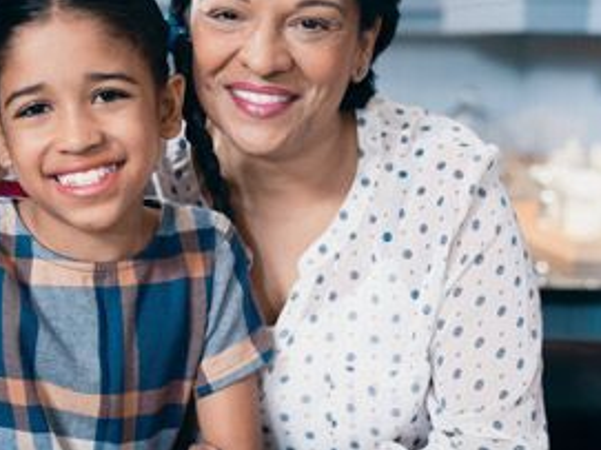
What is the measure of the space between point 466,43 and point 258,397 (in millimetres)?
2360

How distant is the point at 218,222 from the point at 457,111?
2304mm

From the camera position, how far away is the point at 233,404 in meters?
1.15

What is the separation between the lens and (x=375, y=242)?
128cm

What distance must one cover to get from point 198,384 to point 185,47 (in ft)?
1.13

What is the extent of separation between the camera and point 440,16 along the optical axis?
123 inches

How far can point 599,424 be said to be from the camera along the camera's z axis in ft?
5.39

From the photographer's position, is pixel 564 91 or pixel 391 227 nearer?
pixel 391 227

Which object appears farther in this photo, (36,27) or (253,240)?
(253,240)

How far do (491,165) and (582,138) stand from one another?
207cm

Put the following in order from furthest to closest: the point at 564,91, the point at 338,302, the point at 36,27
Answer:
1. the point at 564,91
2. the point at 338,302
3. the point at 36,27

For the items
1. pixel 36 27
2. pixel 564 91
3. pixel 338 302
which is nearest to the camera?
pixel 36 27

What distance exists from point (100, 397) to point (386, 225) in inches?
14.8

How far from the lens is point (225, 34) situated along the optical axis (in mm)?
1187

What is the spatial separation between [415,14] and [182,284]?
211 centimetres

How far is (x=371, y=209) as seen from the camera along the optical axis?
1300 mm

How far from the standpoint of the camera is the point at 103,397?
1.09 meters

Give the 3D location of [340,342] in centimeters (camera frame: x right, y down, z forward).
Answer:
(4, 12, 127)

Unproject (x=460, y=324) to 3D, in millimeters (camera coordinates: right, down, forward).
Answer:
(162, 102, 1248)

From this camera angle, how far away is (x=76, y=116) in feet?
3.45

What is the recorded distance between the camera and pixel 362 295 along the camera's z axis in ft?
4.19

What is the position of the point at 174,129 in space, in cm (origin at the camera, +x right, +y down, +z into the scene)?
(-12, -9, 115)

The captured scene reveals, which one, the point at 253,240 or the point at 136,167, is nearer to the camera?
the point at 136,167
